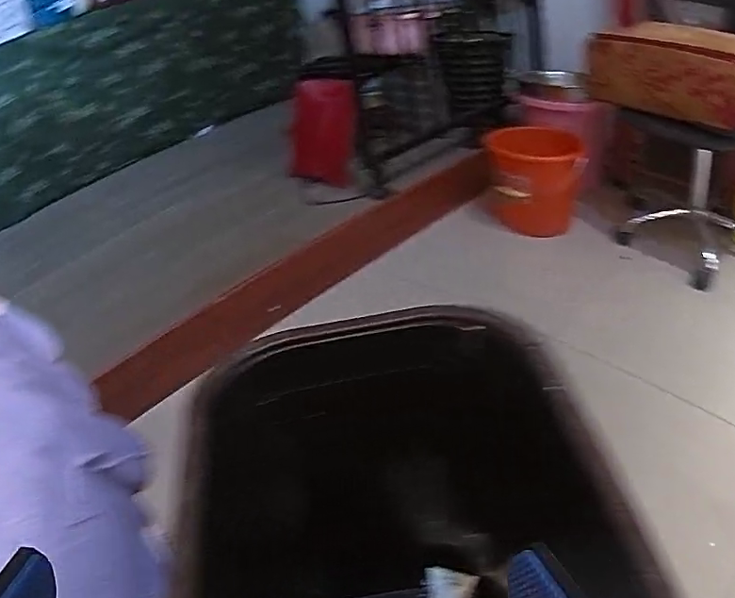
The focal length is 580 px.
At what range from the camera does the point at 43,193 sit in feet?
6.870

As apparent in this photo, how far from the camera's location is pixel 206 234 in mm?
1589

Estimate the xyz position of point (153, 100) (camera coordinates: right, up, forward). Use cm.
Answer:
(-89.9, 90.1, 232.5)

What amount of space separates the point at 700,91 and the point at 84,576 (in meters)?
1.456

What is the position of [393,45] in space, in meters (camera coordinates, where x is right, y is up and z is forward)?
(0.090, 0.711, 1.520)

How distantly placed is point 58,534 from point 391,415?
0.240 metres

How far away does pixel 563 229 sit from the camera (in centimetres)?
165.4

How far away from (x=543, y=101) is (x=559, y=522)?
168.7 centimetres

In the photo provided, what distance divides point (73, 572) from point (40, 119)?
7.588ft

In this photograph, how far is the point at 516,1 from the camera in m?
2.007

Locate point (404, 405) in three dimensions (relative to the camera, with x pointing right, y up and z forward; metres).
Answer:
(0.026, -0.071, 0.391)

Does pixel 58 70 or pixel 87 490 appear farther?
pixel 58 70

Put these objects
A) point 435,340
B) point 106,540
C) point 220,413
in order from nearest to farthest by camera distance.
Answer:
point 106,540 → point 220,413 → point 435,340

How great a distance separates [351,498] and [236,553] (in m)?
0.138

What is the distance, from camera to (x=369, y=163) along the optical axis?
5.178 ft

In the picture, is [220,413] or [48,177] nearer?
[220,413]

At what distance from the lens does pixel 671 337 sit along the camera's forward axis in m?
1.221

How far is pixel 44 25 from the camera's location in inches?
76.21

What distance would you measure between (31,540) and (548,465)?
0.263 meters

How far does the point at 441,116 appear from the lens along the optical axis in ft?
6.212

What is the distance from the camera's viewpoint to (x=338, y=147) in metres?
1.695

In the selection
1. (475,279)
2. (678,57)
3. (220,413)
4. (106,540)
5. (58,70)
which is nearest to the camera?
(106,540)
